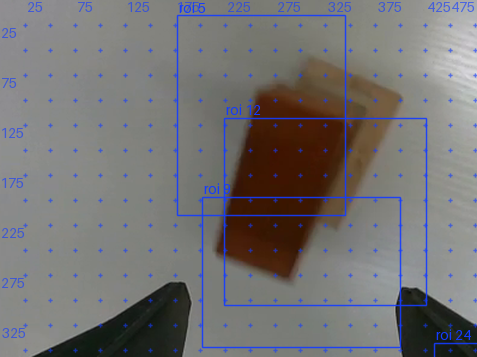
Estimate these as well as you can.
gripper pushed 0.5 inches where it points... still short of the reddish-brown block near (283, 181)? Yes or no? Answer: Yes.
